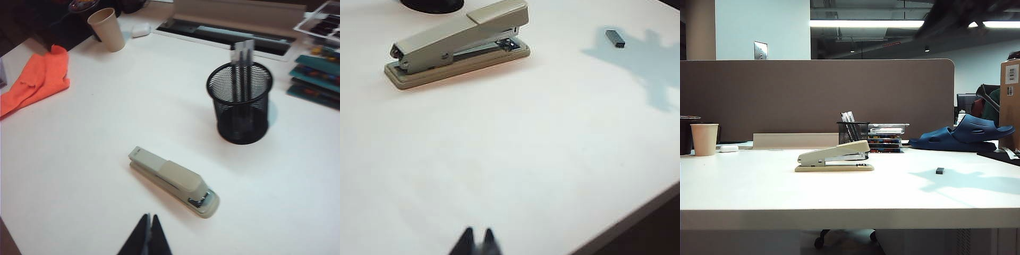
Would you need to slide right to line up with the stapler at x=459, y=39? Answer yes or no.
Answer: no
From the fingertips, how far forward (along the gripper axis) is the stapler at x=459, y=39 in centimeters? Answer in a sentence.
Answer: Counting only the direction the gripper points, the stapler at x=459, y=39 is ahead of the jaw tips by 28.5 centimetres.
